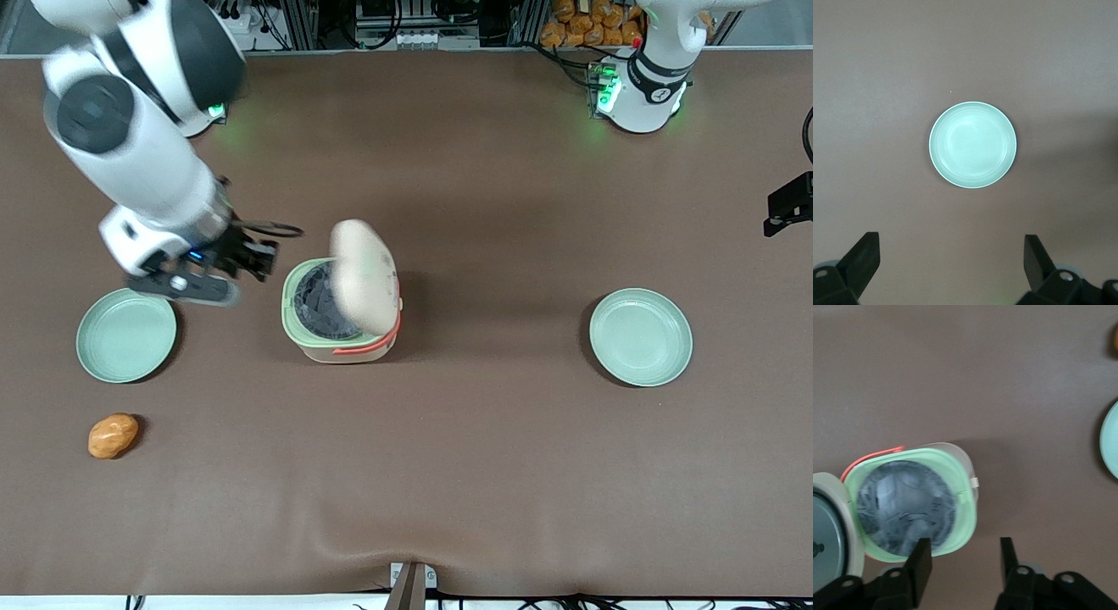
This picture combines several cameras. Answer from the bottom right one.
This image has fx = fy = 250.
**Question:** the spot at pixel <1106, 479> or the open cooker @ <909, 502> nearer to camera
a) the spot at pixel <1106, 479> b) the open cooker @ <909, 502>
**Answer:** b)

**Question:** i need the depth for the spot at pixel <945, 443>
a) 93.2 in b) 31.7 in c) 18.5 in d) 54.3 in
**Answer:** c)

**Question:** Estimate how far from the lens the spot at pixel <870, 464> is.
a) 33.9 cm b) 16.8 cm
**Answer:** a)

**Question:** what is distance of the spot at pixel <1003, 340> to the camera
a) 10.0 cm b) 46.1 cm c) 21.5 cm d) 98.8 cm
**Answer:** b)

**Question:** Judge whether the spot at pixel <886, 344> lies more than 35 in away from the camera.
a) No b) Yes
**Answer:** a)

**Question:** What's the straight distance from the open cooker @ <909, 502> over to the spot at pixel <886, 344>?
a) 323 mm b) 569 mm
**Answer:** a)

